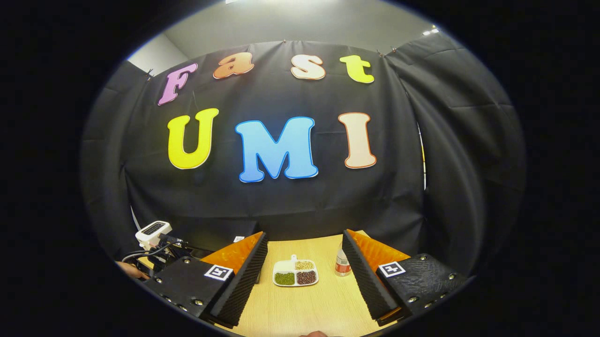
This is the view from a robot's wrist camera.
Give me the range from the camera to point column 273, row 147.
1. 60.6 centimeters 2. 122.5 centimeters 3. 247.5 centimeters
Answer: 1
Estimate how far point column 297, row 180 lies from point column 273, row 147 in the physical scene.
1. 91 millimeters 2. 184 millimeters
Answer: 2
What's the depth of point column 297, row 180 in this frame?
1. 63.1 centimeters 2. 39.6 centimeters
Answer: 1
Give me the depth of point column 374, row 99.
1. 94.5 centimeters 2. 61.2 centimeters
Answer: 2
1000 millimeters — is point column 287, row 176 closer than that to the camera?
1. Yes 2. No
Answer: 1
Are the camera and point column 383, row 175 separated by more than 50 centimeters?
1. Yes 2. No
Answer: 1
